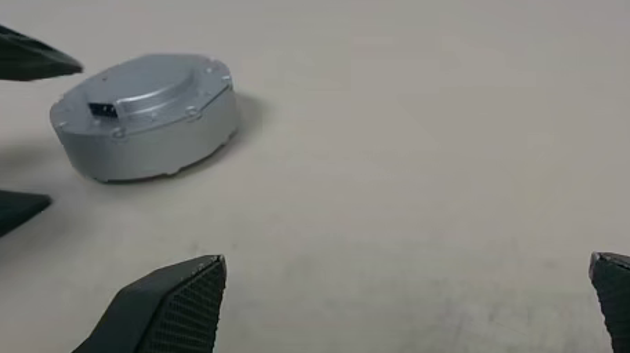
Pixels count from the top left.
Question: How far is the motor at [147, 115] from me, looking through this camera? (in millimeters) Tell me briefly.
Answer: Along the camera's viewing axis, the motor at [147, 115] is 254 mm out.

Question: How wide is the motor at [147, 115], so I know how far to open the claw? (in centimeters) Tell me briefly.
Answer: The real width of the motor at [147, 115] is roughly 8.8 cm.

